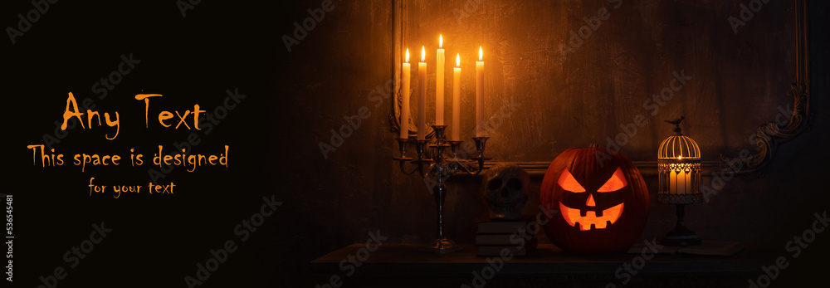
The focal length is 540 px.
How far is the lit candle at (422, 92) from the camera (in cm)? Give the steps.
Endpoints: (422, 46), (421, 140)
Actual size ≈ 33.7 cm
Size in the image = sqrt((422 - 421)^2 + (140 - 46)^2) = 94 px
Depth = focal length * actual size / size in the image = 540 * 33.7 / 94 = 193.6 cm
